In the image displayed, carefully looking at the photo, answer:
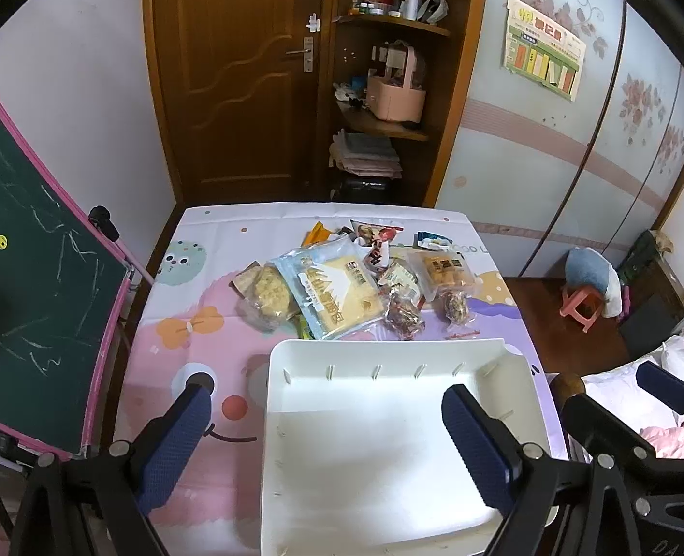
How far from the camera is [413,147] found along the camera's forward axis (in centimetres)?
110.9

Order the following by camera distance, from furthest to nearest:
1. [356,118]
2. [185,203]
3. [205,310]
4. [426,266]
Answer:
[185,203], [356,118], [426,266], [205,310]

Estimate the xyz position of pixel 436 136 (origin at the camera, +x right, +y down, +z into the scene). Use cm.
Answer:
(33.3, -50.0, 92.4)

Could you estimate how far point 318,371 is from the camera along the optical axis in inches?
13.84

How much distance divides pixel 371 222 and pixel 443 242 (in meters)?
0.153

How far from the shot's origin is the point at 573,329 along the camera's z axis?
1.365 metres

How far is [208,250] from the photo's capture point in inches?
20.12

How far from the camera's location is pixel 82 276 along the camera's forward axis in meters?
0.462

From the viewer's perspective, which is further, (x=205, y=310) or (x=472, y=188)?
(x=472, y=188)

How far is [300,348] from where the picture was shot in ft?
1.040

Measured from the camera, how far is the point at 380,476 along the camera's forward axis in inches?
11.31

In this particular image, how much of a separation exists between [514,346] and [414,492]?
0.291m

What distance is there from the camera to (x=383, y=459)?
302 mm

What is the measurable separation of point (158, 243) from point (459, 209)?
4.808ft

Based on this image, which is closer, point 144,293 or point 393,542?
point 393,542

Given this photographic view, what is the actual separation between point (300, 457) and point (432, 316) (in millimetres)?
289

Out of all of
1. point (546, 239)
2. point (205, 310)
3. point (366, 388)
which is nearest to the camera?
point (366, 388)

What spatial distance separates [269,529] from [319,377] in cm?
20.1

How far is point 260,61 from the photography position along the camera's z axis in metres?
1.114

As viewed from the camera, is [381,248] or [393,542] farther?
[381,248]

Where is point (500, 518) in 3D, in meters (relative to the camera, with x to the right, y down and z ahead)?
(0.210, 0.294, 0.242)

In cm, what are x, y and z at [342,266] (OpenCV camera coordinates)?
(0.1, -1.8, 44.1)

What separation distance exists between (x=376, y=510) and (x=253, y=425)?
18.0 centimetres
